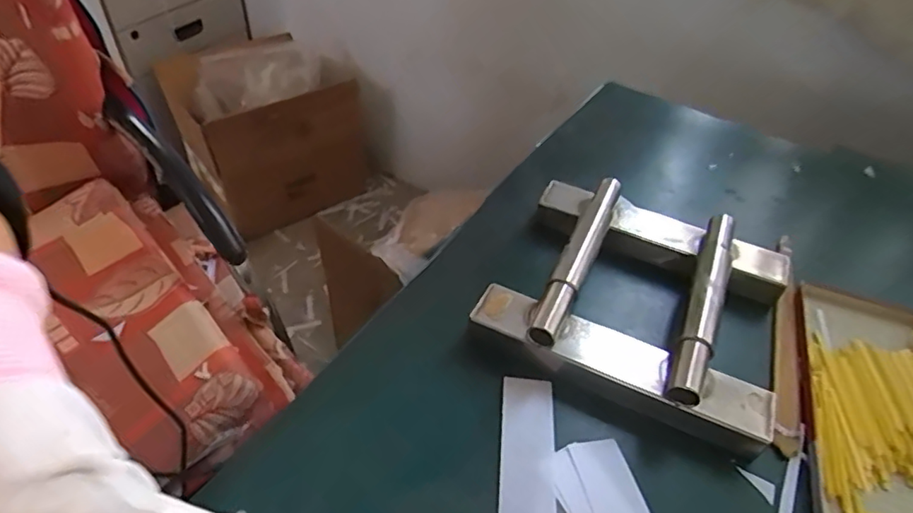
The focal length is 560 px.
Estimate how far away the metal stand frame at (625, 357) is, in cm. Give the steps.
Opposite edges: (475, 305), (774, 433)
Real size ≈ 24.0 cm
Size in the image = sqrt((774 - 475)^2 + (433 - 305)^2) = 325 px
Depth = focal length * real size / size in the image = 560 * 24.0 / 325 = 41.4 cm
